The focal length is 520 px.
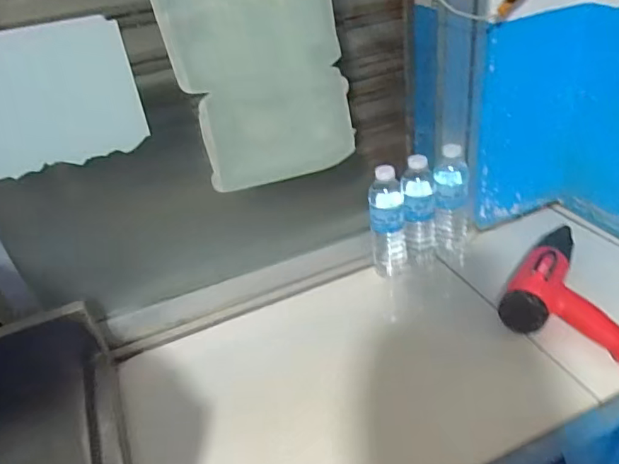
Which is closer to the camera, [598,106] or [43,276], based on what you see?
[43,276]

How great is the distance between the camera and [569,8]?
867 millimetres

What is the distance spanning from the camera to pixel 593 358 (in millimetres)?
711

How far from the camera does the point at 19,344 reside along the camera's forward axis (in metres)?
0.812

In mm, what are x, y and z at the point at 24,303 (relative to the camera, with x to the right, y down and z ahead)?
(-400, 100, 750)

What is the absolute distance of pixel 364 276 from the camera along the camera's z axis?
3.108ft

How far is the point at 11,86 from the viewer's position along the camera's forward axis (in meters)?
0.642

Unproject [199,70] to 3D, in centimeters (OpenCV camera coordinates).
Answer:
(-14.5, -21.5, 70.5)

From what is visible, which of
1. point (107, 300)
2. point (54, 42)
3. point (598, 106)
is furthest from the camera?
point (598, 106)

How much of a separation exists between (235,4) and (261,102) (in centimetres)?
13.3

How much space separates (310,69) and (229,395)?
1.622 feet

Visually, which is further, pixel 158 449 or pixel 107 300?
pixel 107 300

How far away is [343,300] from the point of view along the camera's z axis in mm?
908

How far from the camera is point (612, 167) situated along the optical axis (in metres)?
0.924

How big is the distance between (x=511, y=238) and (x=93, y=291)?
748mm

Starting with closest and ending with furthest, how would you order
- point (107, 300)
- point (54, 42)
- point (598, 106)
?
1. point (54, 42)
2. point (107, 300)
3. point (598, 106)

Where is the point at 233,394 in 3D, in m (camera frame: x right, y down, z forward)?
(-0.113, 0.243, 0.781)

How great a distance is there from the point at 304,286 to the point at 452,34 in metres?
0.492

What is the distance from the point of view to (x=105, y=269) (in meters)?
0.796

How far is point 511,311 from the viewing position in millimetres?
762

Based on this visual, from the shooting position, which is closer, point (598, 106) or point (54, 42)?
point (54, 42)

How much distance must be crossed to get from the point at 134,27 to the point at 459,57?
48.9cm

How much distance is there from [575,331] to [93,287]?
71.4 cm
